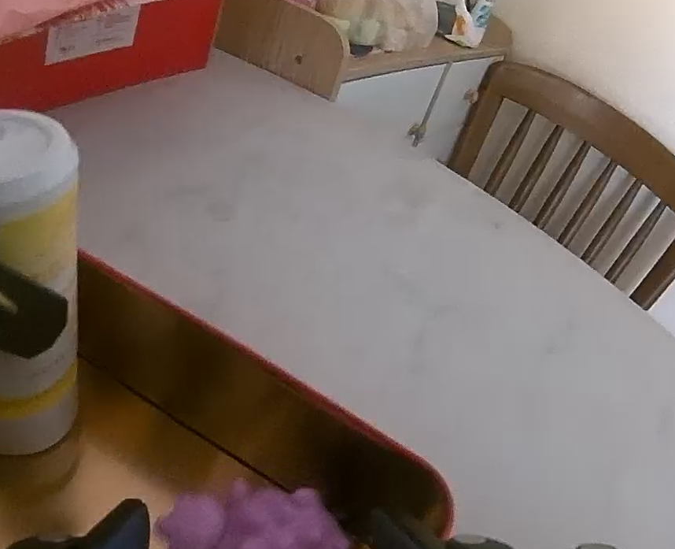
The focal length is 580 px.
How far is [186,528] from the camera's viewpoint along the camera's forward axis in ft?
0.393

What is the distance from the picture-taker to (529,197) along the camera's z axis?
1.012 metres

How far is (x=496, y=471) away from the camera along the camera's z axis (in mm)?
251

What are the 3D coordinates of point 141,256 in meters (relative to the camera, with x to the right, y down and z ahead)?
(-0.098, -0.011, 0.284)

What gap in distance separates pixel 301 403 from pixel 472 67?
0.797 m

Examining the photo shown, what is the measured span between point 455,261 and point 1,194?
29.7 centimetres

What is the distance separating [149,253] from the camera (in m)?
0.287

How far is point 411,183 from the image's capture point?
0.434 m

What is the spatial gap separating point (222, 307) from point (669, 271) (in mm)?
849

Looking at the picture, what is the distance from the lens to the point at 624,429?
30.7 cm

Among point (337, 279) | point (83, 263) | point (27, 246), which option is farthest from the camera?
point (337, 279)

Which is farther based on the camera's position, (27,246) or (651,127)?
(651,127)

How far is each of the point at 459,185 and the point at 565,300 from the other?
5.09 inches

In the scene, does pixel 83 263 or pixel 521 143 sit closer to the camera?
pixel 83 263

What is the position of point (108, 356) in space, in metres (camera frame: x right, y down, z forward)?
(-0.083, 0.029, 0.201)

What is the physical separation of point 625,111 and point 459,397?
856mm

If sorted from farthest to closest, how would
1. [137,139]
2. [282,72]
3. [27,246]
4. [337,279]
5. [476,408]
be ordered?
[282,72] → [137,139] → [337,279] → [476,408] → [27,246]

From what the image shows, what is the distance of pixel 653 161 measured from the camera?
2.800ft

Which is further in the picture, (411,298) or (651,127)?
(651,127)

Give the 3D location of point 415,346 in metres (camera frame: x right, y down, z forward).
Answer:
(0.040, 0.036, 0.298)

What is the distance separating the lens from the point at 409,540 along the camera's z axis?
4.03 inches

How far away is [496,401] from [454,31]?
25.90 inches

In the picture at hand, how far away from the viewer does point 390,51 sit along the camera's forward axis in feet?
2.051
